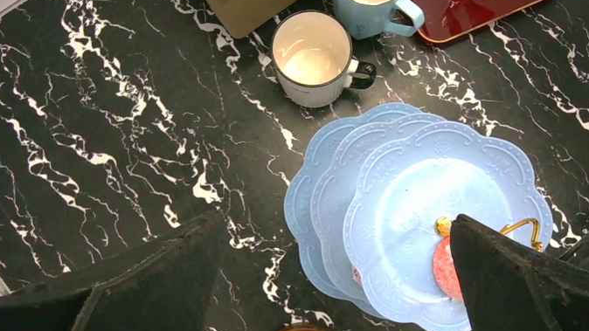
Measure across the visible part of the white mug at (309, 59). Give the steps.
Physical size ≈ 8.7 cm
Edges: (277, 73), (351, 42)
Size in pixels = √((351 - 277)² + (73 - 42)²) = 80 px
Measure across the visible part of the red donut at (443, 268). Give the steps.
Physical size ≈ 4.1 cm
Edges: (439, 244), (450, 296)
Size in pixels = √((450 - 439)² + (296 - 244)²) = 53 px
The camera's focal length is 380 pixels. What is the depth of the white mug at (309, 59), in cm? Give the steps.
Distance = focal length × physical size / size in pixels = 380 × 8.7 / 80 = 41.3 cm
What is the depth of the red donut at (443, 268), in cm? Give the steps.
Distance = focal length × physical size / size in pixels = 380 × 4.1 / 53 = 29.4 cm
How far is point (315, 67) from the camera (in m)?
0.408
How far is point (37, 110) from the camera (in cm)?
47.9
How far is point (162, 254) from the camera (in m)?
0.098
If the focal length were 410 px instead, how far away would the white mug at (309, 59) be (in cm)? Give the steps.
Distance = focal length × physical size / size in pixels = 410 × 8.7 / 80 = 44.6 cm
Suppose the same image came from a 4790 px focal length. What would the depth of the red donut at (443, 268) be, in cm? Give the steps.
Distance = focal length × physical size / size in pixels = 4790 × 4.1 / 53 = 370.5 cm
